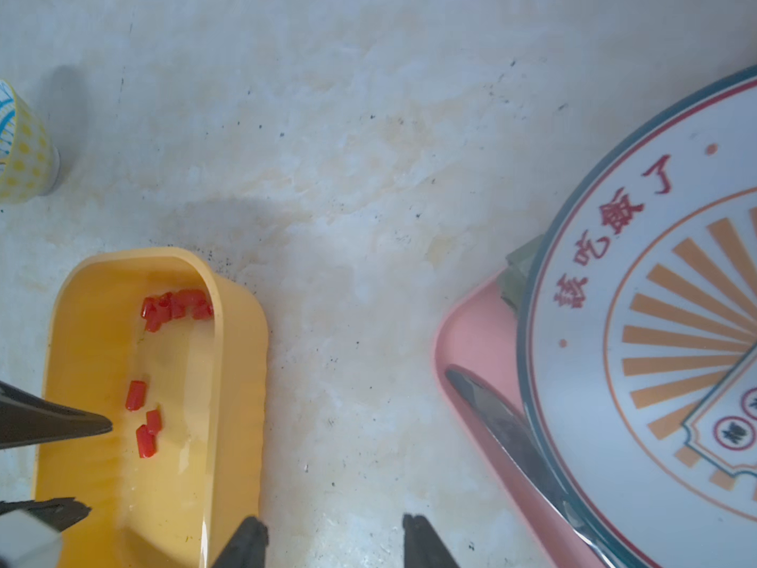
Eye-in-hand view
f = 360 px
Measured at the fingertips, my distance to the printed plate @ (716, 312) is 176 mm.
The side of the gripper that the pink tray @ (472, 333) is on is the right.
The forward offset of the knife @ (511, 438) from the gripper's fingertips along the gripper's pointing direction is 79 mm.
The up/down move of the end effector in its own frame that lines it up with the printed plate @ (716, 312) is 24 mm up.
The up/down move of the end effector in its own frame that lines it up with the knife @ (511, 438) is 47 mm down.
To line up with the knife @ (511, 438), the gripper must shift right.
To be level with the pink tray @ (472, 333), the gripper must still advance 113 mm.
